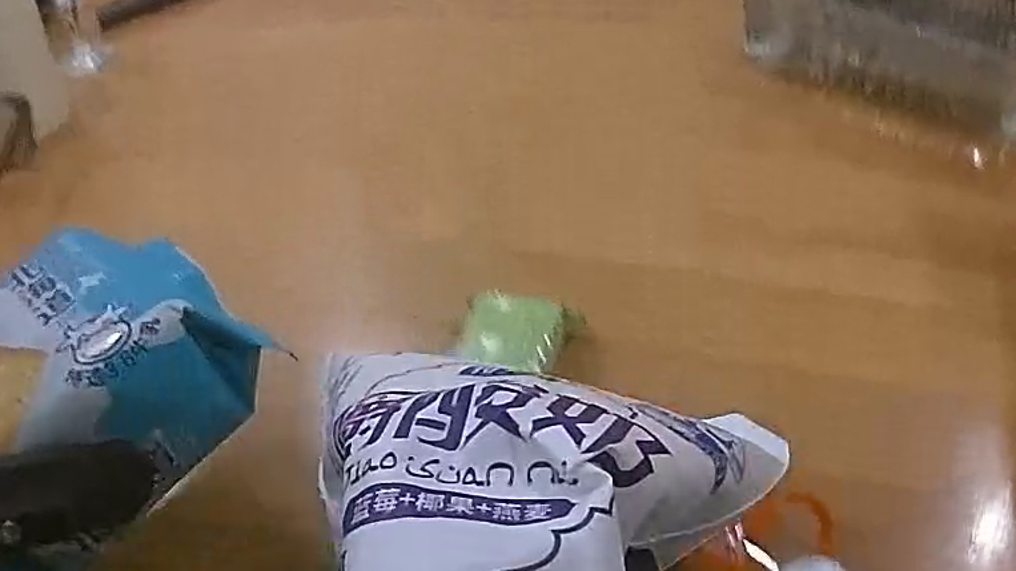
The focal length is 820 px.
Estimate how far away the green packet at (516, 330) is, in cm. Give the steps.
Physical size: about 3.2 cm
Edges: (462, 319), (569, 342)
Size in pixels = sqrt((569 - 462)^2 + (342 - 319)^2) = 109 px
Distance from the camera = focal length * physical size / size in pixels = 820 * 3.2 / 109 = 24.1 cm
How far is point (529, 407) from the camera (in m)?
0.133
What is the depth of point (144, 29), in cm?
52.1
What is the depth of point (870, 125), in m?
0.329
